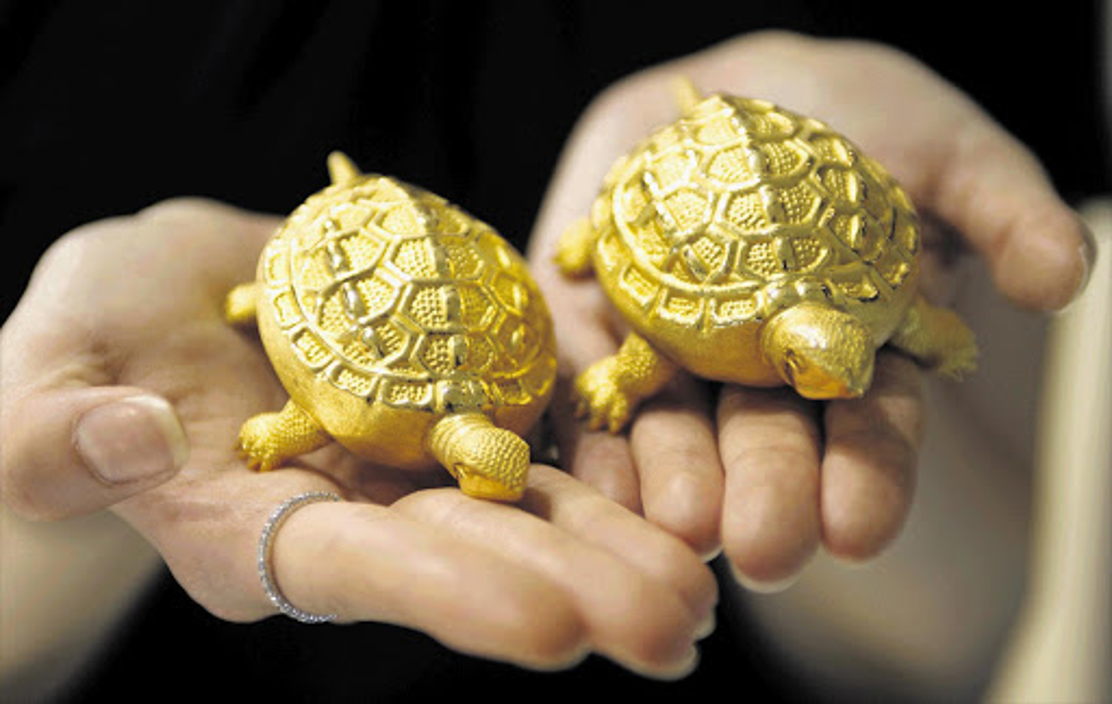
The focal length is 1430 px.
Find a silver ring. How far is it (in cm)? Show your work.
Location: (268, 546)
Endpoints: (287, 616), (292, 498)
Size in the image = √((292 - 287)² + (616 - 498)²) = 118 px
Physical size ≈ 1.8 cm
Distance from the camera = focal length × physical size / size in the image = 1430 × 1.8 / 118 = 21.8 cm
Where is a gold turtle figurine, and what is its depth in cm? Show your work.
Location: (752, 259)
Endpoints: (561, 242), (956, 316)
Size in the image = √((956 - 561)² + (316 - 242)²) = 402 px
Physical size ≈ 7.0 cm
Distance from the camera = focal length × physical size / size in the image = 1430 × 7.0 / 402 = 24.9 cm
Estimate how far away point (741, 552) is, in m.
0.214
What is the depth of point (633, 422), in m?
0.260
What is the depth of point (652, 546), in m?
0.208
